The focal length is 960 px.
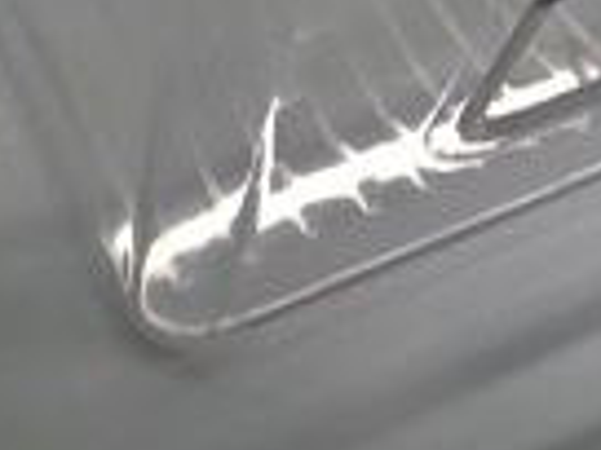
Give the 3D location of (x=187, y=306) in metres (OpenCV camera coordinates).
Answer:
(-0.016, 0.012, 0.135)

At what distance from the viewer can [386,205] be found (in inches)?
5.91

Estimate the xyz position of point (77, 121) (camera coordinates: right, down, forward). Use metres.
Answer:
(-0.034, -0.016, 0.147)

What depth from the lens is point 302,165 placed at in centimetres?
15.1

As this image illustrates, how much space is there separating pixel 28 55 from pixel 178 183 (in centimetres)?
3.2

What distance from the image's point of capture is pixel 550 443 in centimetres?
13.6

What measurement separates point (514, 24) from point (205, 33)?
5.6 centimetres

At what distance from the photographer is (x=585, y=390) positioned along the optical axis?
14.2cm

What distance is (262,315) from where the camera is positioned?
0.136 meters

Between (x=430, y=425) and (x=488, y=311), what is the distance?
0.83 inches

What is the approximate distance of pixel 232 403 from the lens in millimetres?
129

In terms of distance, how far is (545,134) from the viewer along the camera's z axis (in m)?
0.163

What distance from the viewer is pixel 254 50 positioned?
0.525 feet

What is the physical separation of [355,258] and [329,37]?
4.2 centimetres

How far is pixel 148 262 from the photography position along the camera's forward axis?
137 millimetres

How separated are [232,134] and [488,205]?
42mm

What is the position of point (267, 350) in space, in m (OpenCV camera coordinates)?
(-0.005, 0.018, 0.134)

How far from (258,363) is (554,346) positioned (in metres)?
0.045
